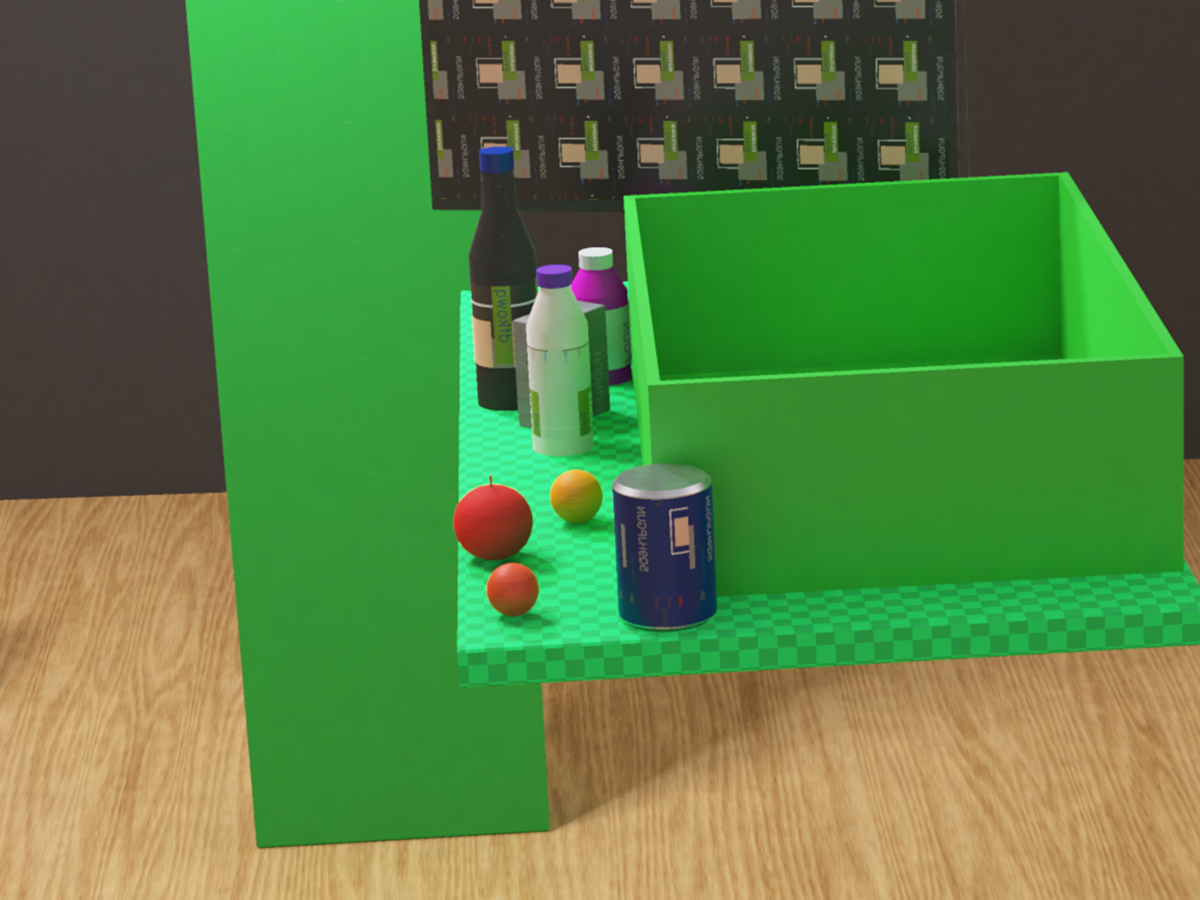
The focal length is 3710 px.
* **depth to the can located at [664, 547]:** 8.9 ft.
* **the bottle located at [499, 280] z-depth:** 10.7 ft.
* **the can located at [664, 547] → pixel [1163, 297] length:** 10.4 ft.
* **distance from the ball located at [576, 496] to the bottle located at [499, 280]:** 1.2 ft.
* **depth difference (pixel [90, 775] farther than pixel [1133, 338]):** 6.1 ft.
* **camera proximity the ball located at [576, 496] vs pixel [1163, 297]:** The ball located at [576, 496].
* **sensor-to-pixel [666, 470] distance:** 9.0 ft.
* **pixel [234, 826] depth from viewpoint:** 15.2 ft.
